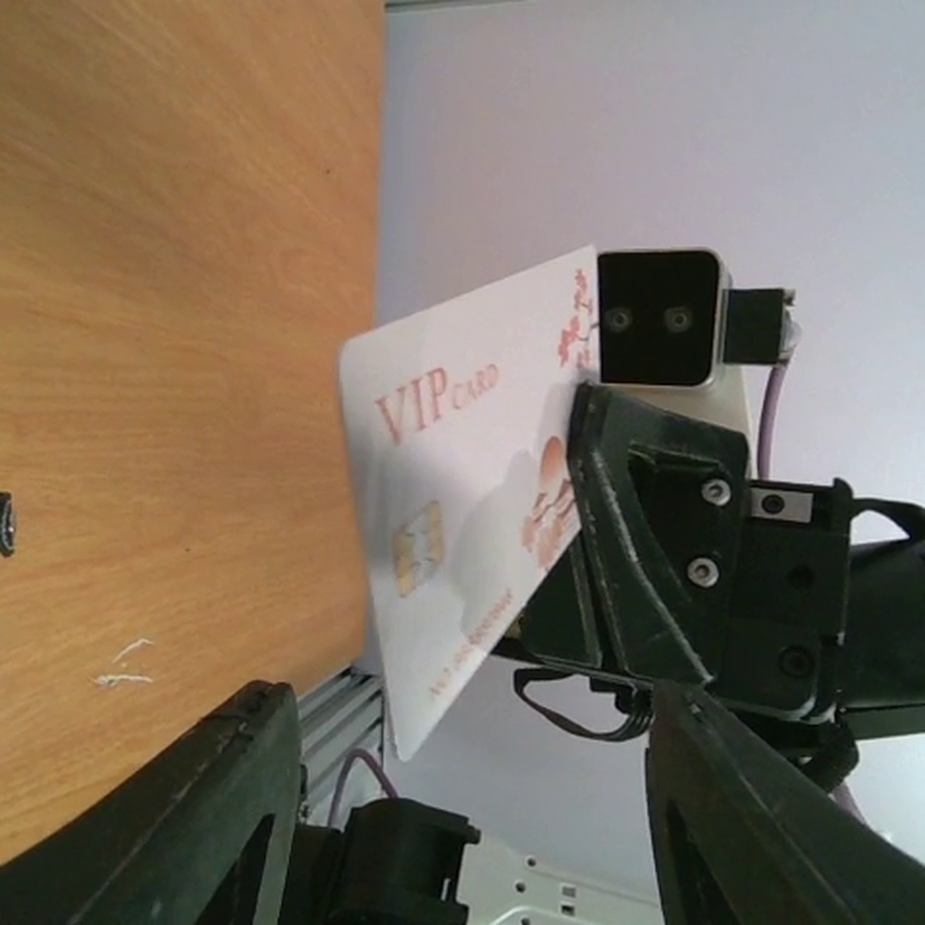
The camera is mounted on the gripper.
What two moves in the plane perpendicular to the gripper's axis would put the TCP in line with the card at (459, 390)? Left 0.1 inches, up 1.4 inches
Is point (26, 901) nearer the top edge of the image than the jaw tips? No
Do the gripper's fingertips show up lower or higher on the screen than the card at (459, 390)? Lower
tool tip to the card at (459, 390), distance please Approx. 1.7 inches
